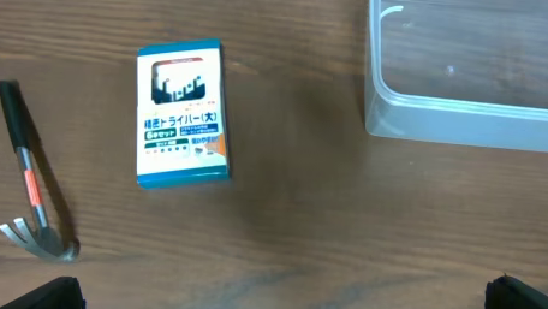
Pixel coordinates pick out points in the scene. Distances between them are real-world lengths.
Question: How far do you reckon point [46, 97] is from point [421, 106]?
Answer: That's roughly 343 millimetres.

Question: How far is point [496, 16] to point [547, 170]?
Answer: Straight line: 174 millimetres.

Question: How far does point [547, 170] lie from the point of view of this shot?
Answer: Its depth is about 345 millimetres.

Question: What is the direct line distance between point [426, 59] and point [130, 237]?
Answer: That's roughly 326 millimetres.

